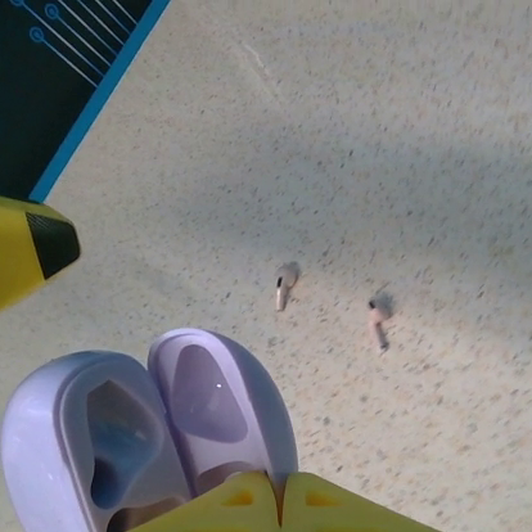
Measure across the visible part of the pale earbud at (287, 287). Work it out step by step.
Physical size: about 2.6 cm
Edges: (287, 264), (287, 301)
Size in the image = 301 - 264 = 37 px
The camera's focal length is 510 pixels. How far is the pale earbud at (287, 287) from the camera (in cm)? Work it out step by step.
Depth = focal length * physical size / size in the image = 510 * 2.6 / 37 = 35.8 cm
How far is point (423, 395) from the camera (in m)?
0.28
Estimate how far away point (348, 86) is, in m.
0.41
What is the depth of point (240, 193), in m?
0.43
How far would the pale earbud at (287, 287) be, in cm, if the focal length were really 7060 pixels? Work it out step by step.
Depth = focal length * physical size / size in the image = 7060 * 2.6 / 37 = 496.1 cm
